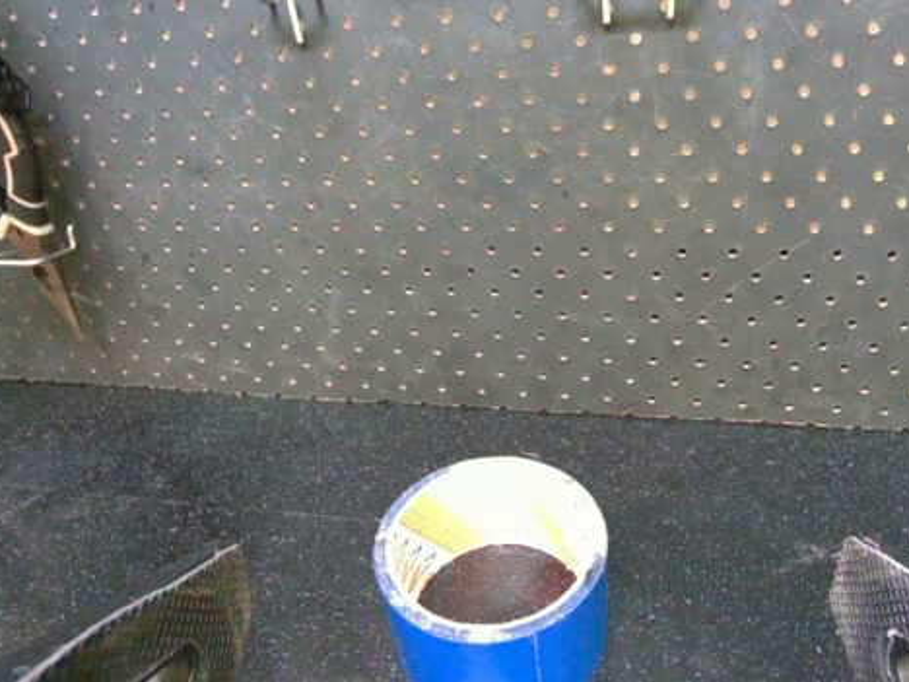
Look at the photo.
<question>Relative to the gripper's current aim, how far over and up or down is the tape roll near 494,572?</question>
<answer>left: 2.5 centimeters and down: 15.1 centimeters</answer>
<question>my fingertips and the pliers near 12,185: how far apart?</question>
<answer>roughly 40.8 centimeters</answer>
<question>Tell me the along-axis distance from the gripper's tips to the tape roll near 494,572.</question>
<answer>roughly 13.6 centimeters</answer>
